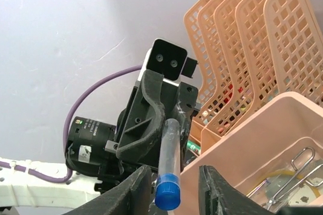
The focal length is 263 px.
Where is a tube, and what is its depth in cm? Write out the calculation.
Position in the image: (169, 155)
Edge pixels: (158, 165), (179, 165)
Size in pixels = 179 - 158 = 21 px
True size: about 1.1 cm
Depth = focal length * true size / size in pixels = 263 * 1.1 / 21 = 13.8 cm
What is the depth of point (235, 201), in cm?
8.9
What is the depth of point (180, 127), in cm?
19.3
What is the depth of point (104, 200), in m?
0.091
